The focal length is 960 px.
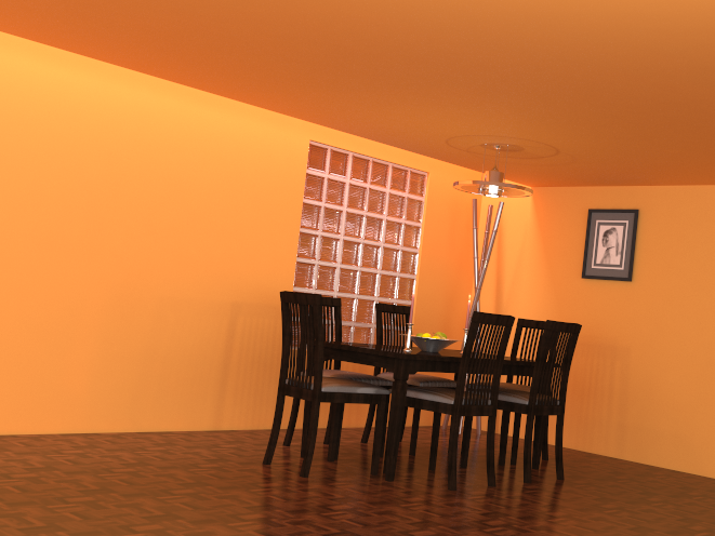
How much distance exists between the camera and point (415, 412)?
5.14m

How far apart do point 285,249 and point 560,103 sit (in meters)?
2.11

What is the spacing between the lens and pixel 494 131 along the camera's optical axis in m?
4.80

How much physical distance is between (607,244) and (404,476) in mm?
2402

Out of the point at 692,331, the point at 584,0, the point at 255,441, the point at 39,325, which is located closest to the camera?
the point at 584,0

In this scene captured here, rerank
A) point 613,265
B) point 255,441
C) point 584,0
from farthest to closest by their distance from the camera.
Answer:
point 613,265, point 255,441, point 584,0

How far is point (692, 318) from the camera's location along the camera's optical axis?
5.63 metres

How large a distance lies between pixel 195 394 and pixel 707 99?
303cm

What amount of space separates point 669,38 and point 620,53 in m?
0.24

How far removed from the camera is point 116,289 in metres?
4.86

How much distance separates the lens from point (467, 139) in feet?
16.8

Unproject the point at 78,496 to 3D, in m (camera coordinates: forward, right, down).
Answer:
(3.38, -0.97, 0.80)

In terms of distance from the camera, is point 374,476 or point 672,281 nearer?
point 374,476

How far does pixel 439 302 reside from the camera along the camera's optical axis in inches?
260

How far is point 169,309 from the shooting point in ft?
16.7

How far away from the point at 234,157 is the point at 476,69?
2016 mm

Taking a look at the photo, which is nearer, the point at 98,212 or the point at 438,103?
the point at 438,103

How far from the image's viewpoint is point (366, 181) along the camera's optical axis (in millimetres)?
6065

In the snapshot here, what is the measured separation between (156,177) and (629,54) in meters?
2.64

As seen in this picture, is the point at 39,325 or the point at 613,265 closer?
the point at 39,325

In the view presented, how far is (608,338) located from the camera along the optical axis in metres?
6.01

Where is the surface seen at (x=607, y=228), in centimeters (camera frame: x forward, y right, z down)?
(609, 160, -25)

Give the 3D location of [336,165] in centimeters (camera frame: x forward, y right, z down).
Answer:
(589, -12, -62)
